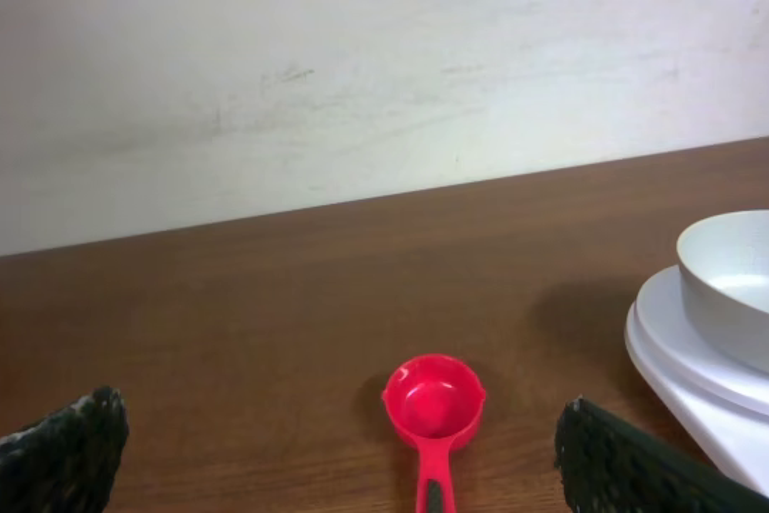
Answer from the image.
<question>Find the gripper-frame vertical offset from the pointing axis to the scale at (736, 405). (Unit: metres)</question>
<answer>0.105 metres down</answer>
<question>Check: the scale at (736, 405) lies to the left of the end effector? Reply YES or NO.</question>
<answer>NO</answer>
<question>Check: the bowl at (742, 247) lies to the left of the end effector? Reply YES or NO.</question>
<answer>NO</answer>
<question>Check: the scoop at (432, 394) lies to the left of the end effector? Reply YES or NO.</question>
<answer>NO</answer>
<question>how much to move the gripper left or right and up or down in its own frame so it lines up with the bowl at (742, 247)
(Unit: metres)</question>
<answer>0.257 metres right / 0.053 metres down</answer>
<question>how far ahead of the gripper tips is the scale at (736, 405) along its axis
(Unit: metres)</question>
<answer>0.113 metres</answer>
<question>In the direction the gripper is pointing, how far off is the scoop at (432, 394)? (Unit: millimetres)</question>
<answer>164 millimetres</answer>
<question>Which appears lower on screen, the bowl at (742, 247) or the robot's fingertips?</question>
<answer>the robot's fingertips</answer>
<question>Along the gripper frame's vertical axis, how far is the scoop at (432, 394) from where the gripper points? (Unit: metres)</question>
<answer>0.143 metres down</answer>
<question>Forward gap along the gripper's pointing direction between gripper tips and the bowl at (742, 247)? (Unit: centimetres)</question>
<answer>20.1 centimetres</answer>
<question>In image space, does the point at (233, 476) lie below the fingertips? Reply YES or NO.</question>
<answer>YES</answer>
